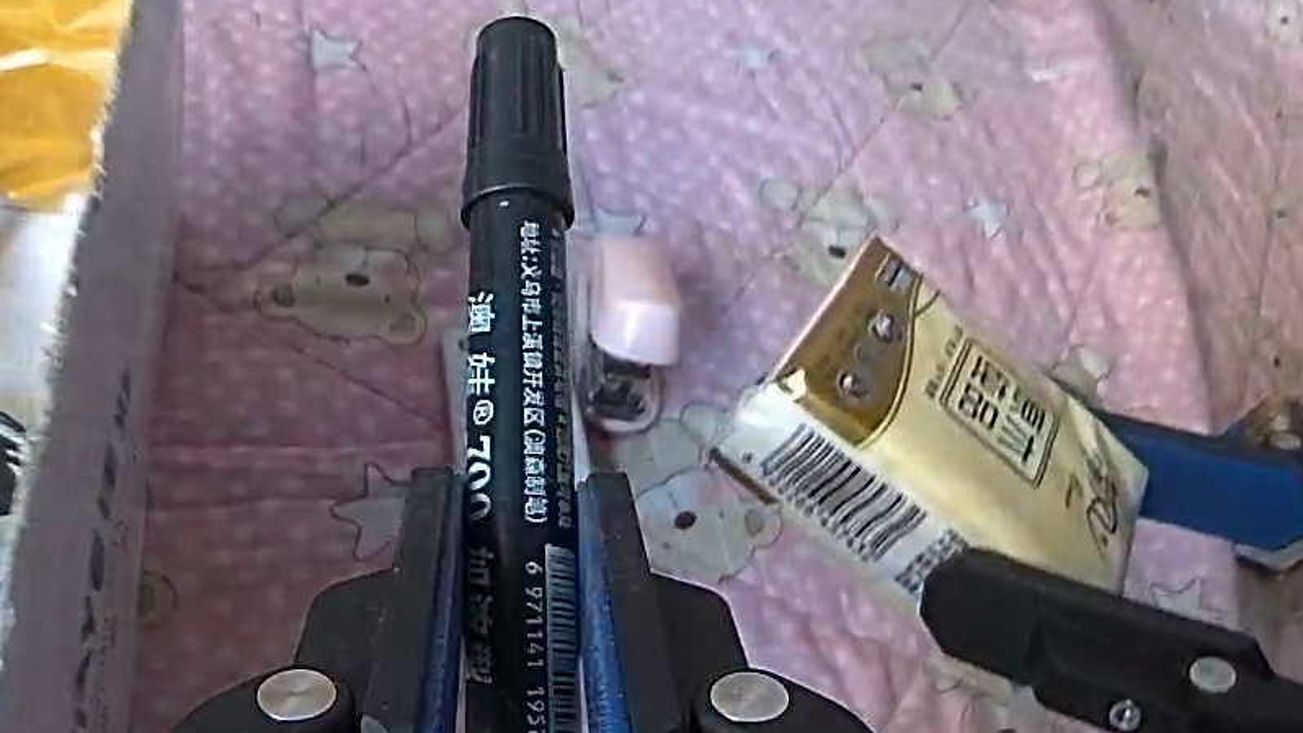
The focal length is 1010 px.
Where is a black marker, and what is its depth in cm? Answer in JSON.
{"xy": [518, 510], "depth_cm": 11.7}
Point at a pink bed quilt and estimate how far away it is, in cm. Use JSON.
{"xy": [1116, 134], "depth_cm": 43.0}
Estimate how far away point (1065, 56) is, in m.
0.48
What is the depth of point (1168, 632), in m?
0.11
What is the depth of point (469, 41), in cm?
39.6
